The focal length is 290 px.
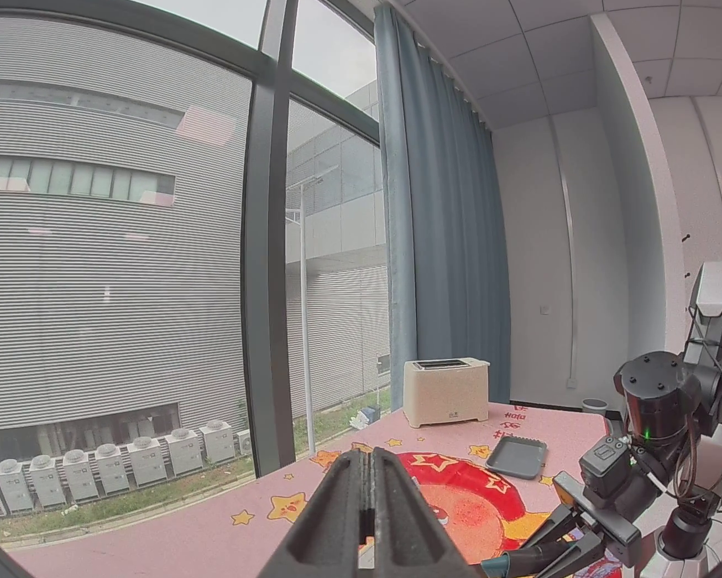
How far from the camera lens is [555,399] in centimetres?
240.2

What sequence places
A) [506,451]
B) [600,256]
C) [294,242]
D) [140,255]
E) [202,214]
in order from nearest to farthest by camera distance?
[506,451] < [140,255] < [202,214] < [294,242] < [600,256]

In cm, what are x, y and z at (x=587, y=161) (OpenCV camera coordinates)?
(214.8, -125.0, 220.0)

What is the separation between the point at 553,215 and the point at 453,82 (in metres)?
1.53

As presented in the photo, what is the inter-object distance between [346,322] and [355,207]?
544 mm

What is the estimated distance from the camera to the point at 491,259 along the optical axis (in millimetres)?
2253

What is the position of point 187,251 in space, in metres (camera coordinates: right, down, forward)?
(-0.530, -0.121, 0.799)

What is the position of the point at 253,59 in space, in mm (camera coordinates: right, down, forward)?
(-404, -879, 892)

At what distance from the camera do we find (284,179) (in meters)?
0.90

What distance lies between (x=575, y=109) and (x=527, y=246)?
152.8 centimetres

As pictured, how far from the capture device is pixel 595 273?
7.233 feet

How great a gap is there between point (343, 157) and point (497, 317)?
6.012ft

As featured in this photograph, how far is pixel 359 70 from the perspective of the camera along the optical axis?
4.699 ft

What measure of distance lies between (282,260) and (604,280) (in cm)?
276.3

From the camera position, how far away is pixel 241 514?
36.1cm

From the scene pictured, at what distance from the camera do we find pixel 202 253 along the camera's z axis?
83.6 cm

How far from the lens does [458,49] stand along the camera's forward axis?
175.2 cm

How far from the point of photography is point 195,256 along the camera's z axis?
81.9 cm

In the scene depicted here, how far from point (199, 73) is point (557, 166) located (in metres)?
2.98

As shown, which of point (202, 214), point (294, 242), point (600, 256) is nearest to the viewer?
point (202, 214)

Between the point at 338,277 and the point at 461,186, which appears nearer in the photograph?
the point at 338,277

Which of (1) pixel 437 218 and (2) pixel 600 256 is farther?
(2) pixel 600 256

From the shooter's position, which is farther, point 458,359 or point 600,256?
point 600,256
